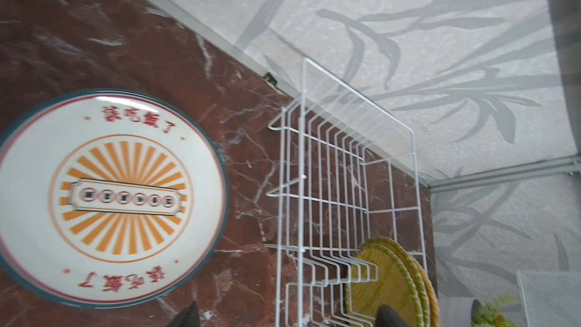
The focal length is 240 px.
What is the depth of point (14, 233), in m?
0.189
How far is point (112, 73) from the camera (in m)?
0.282
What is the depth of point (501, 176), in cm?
75.0
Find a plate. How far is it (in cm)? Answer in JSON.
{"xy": [103, 206], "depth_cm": 23.6}
